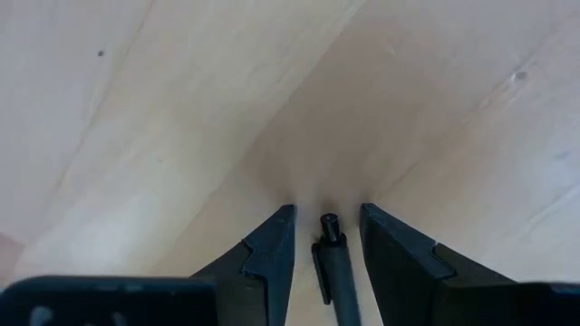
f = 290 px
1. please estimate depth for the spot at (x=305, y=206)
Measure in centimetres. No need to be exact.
10 cm
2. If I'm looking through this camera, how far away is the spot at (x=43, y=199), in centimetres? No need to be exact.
11 cm
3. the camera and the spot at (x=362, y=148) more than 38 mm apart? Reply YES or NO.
YES
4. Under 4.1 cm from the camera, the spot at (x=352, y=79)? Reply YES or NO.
NO
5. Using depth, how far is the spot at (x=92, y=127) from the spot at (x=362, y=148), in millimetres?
88 mm
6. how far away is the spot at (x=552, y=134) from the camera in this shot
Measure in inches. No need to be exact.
3 in
